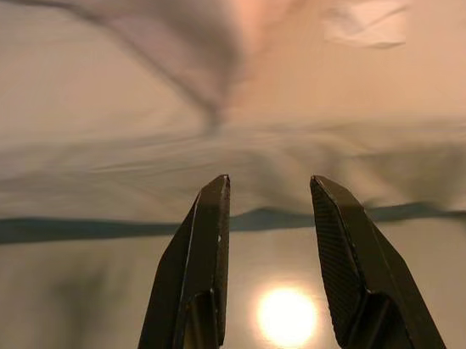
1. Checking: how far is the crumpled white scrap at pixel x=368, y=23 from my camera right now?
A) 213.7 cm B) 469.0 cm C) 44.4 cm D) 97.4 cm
C)
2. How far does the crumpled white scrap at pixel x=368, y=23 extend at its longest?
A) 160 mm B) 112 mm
B)
